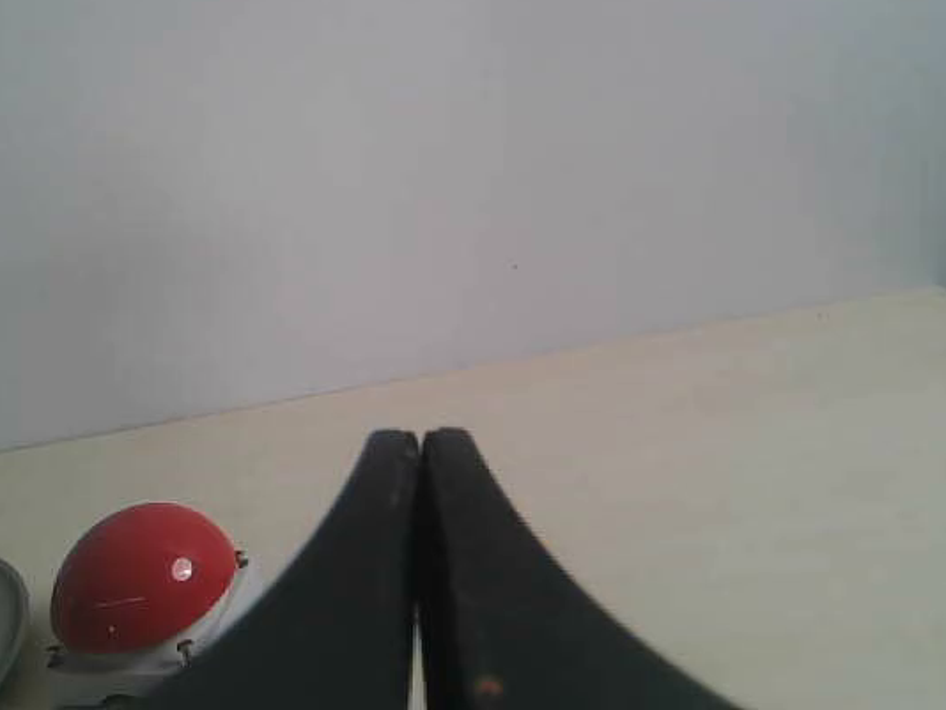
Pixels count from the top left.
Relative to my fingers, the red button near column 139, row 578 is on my left.
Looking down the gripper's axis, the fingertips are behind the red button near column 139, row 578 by 0.240 m.
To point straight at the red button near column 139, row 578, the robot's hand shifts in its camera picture down.
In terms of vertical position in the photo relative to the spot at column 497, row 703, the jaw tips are further up.
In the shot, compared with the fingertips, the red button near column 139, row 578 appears lower.
